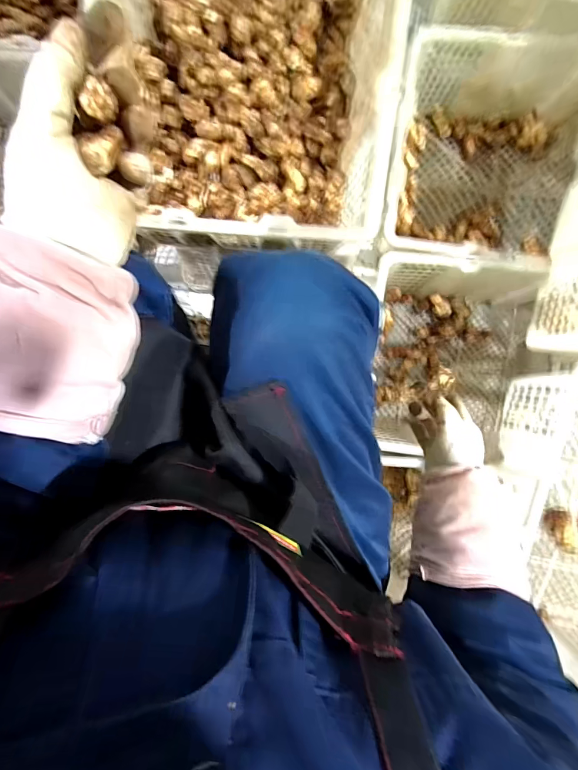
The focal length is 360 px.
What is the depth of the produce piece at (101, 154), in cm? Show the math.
Endpoints: (93, 132), (107, 176)
Real span ≈ 2.9 cm
Span in pixels = √((107 - 93)² + (176 - 132)²) = 46 px
Depth = focal length · real span / span in pixels = 360 · 2.9 / 46 = 22.7 cm
